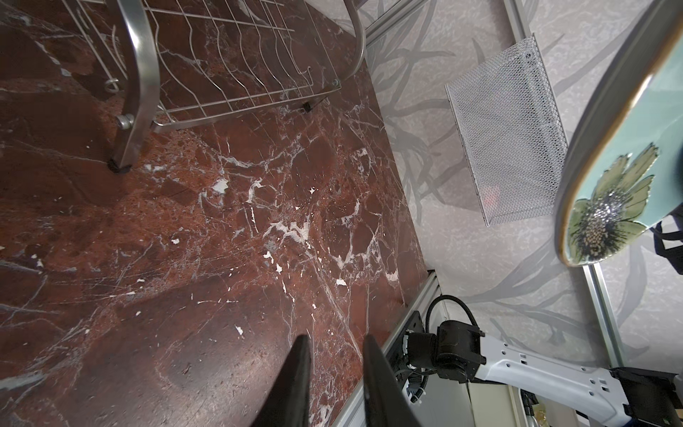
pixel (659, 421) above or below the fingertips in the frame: Below
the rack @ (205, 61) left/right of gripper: Left
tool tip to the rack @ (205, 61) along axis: 12 in
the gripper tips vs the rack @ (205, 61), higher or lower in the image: Lower
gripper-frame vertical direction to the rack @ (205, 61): Up
